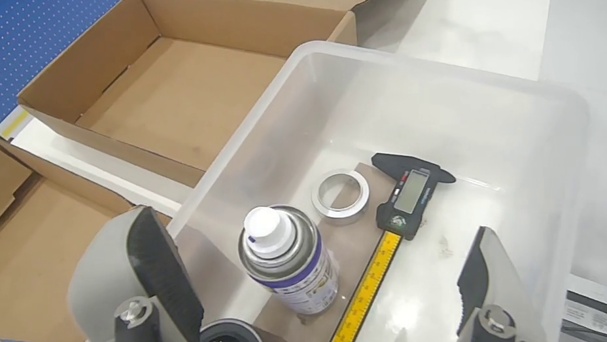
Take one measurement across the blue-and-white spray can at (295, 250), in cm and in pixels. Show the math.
Actual span: about 4.1 cm
Endpoints: (265, 288), (316, 226)
Apparent span = sqrt((316 - 265)^2 + (288 - 226)^2) = 80 px
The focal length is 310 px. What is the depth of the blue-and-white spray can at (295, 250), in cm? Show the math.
Distance from the camera = focal length * actual span / apparent span = 310 * 4.1 / 80 = 15.9 cm
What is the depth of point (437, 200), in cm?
26.3
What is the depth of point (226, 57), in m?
0.404
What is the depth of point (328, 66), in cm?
23.9
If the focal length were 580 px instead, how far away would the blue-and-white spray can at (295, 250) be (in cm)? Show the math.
Distance from the camera = focal length * actual span / apparent span = 580 * 4.1 / 80 = 29.7 cm
